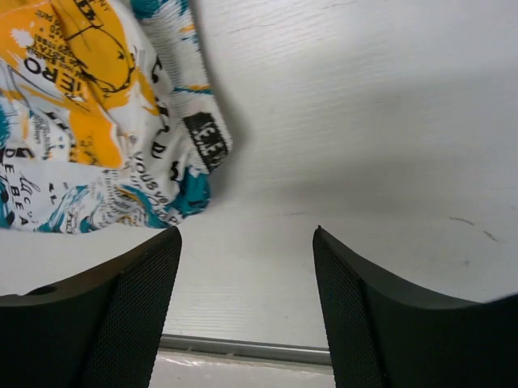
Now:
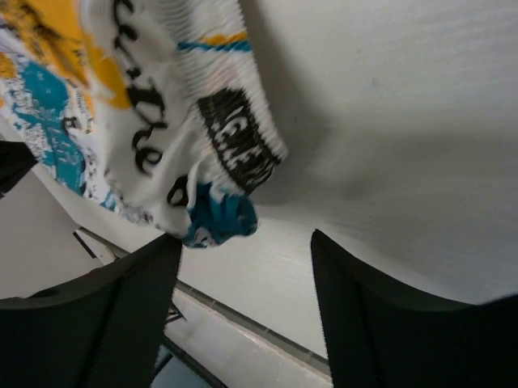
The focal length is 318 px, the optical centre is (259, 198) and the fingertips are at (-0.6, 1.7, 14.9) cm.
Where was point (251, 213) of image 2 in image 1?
[208, 190]
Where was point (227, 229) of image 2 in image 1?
[196, 200]
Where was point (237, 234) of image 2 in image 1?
[201, 203]
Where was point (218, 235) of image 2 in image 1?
[188, 207]
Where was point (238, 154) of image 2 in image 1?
[209, 146]
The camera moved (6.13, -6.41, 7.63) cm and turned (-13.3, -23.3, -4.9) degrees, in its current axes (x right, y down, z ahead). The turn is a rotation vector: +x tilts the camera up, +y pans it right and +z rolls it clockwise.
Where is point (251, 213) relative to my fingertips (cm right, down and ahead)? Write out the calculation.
In image 1: (208, 190)
Lens distortion: small
Corrected for the turn = (208, 190) rotated by (13.3, 23.3, 4.9) degrees = (345, 114)
Disparity in y = 114 - 213 = -99 px
Pixels from centre = 114 - 198 = -84 px
Depth = (focal length × move down - pixels from centre × move ahead) / disparity = (318 × (-6.41) - (-84) × 7.63) / (-99) = (-2038.38 - (-640.92)) / (-99) = -1397.46 / (-99) = 14.1 cm
Right of the camera = (x - centre x) × depth / focal length = (251 - 259) × 14.1 / 318 = -0.4 cm
Down from the camera = (y - centre y) × depth / focal length = (213 - 198) × 14.1 / 318 = 0.7 cm
Offset = (right, down, depth) - fingertips = (-0.4, 0.7, 14.1) - (-0.6, 1.7, 14.9) = (0.2, -1.0, -0.8) cm
Would the fingertips close on that exact spot? maybe
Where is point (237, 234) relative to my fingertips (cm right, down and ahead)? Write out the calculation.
In image 1: (201, 203)
Lens distortion: small
Corrected for the turn = (201, 203) rotated by (13.3, 23.3, 4.9) degrees = (336, 127)
Disparity in y = 127 - 234 = -107 px
Pixels from centre = 127 - 198 = -71 px
Depth = (focal length × move down - pixels from centre × move ahead) / disparity = (318 × (-6.41) - (-71) × 7.63) / (-107) = (-2038.38 - (-541.73)) / (-107) = -1496.65 / (-107) = 14.0 cm
Right of the camera = (x - centre x) × depth / focal length = (237 - 259) × 14.0 / 318 = -1.0 cm
Down from the camera = (y - centre y) × depth / focal length = (234 - 198) × 14.0 / 318 = 1.6 cm
Offset = (right, down, depth) - fingertips = (-1.0, 1.6, 14.0) - (-0.6, 1.7, 14.9) = (-0.4, -0.1, -0.9) cm
Would the fingertips close on that exact spot? yes
